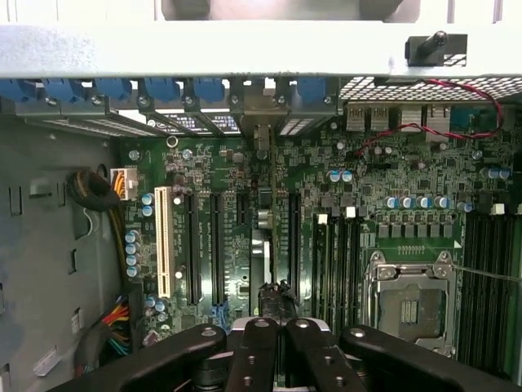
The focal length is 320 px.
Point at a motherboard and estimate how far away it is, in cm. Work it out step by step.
Pixel: (369, 236)
Opposite edges: (127, 230), (511, 237)
Size in pixels = √((511 − 127)² + (237 − 230)²) = 384 px
Real size ≈ 30.8 cm
Depth = focal length × real size / size in pixels = 320 × 30.8 / 384 = 25.7 cm
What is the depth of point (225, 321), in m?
0.262
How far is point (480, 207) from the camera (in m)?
0.247
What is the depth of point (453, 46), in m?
0.101
